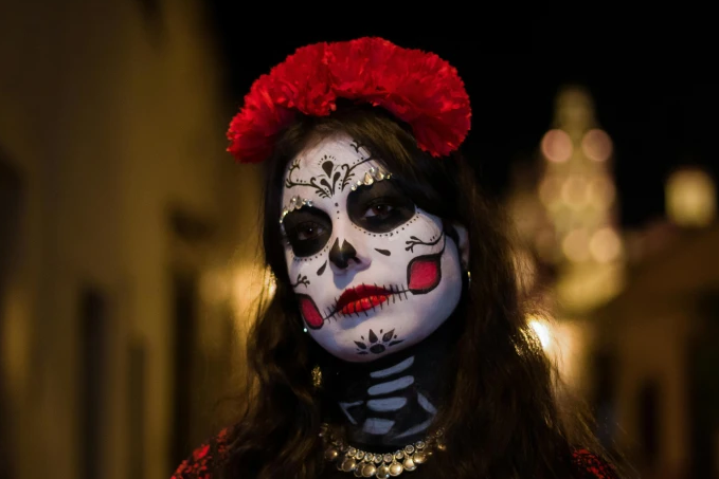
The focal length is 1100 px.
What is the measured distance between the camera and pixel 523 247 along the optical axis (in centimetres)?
243

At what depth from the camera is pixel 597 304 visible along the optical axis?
77.6ft

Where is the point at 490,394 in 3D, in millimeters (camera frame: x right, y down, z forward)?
(263, 312, 2206)

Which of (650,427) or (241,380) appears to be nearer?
(241,380)

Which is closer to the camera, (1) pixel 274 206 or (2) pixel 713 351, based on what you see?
(1) pixel 274 206

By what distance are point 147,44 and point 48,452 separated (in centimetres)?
383

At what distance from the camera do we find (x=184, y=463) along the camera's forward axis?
91.4 inches

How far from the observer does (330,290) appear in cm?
212

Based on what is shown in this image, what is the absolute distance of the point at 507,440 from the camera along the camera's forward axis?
215 cm

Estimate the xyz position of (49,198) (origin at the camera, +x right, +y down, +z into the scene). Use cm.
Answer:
(-127, -17, 450)

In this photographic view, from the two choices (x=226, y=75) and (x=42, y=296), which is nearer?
(x=42, y=296)

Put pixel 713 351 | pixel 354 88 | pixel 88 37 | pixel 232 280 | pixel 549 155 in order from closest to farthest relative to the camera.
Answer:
pixel 354 88, pixel 232 280, pixel 88 37, pixel 713 351, pixel 549 155

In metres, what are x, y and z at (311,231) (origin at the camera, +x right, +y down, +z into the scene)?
(-0.10, -0.02, 2.20)

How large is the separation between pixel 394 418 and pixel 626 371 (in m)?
17.0

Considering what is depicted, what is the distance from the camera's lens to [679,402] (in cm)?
1312

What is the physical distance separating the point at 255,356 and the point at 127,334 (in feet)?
14.4

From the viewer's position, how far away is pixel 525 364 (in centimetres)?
229

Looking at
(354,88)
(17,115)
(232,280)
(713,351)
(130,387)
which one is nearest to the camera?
(354,88)

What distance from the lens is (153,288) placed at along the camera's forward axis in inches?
309

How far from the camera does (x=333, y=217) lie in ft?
7.12

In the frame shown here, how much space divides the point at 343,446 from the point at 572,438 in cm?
49

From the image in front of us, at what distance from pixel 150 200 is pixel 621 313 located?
1266 centimetres

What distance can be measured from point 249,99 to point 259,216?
266 millimetres
